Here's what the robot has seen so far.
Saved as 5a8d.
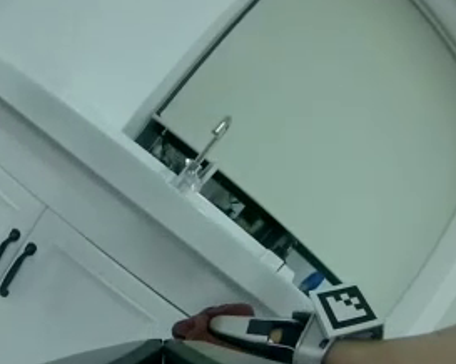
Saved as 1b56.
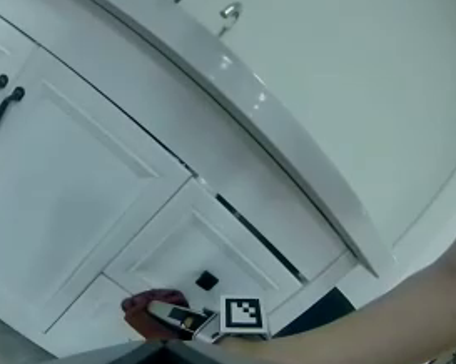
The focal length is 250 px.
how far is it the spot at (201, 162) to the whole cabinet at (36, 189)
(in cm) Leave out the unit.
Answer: 24.7
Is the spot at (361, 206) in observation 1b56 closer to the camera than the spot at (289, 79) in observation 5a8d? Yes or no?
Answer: yes
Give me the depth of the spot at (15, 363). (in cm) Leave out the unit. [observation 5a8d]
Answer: 27.3
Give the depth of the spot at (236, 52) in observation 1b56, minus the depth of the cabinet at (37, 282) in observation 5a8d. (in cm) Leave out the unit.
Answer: 62.4
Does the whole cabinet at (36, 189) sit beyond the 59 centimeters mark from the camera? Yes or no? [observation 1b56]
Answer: no
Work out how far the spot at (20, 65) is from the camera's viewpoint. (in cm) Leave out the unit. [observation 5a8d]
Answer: 68.2
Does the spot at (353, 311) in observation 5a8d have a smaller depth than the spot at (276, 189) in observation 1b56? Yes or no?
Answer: yes
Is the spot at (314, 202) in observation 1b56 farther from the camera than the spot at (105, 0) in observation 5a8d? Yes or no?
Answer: no
